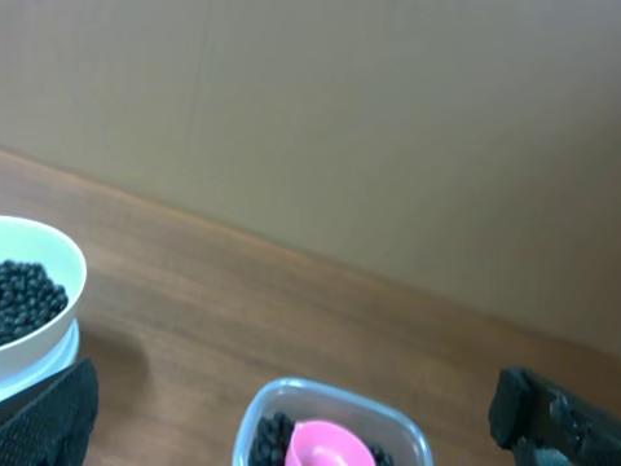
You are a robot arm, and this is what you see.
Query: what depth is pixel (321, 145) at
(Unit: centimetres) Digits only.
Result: 57.8
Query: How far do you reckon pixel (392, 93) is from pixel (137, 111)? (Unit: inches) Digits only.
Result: 14.0
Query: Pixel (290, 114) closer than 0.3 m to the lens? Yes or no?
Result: no
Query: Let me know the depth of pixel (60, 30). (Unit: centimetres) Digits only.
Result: 55.2
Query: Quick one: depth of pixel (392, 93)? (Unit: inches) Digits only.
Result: 20.8
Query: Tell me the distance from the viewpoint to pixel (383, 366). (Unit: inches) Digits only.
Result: 20.5
